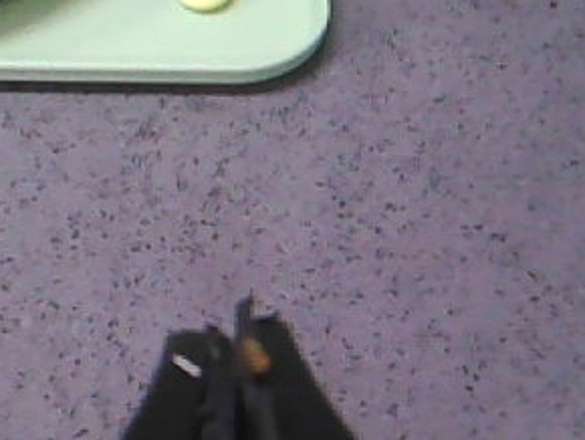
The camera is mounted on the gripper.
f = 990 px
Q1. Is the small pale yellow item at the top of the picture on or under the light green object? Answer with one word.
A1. On

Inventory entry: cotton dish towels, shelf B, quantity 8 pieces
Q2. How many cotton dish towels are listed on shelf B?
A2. 8 pieces

Q3. is the tray seen at (269,37) nearer to camera compared to the point at (83,366)
Write 1 for yes and 0 for no.
A3. 0

Q4. How far does the point at (97,422) lie from the point of view of this shot in inches?
A4. 11

Q5. which one is more distant the point at (545,97) or the point at (182,390)
A5. point at (545,97)

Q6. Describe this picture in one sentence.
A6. A dark gripper points across a speckled purple surface towards a pale green tray-like object with a rounded corner, which is partly cut off at the top left.

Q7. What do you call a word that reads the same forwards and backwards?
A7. A palindrome

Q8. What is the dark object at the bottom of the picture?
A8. A robot gripper

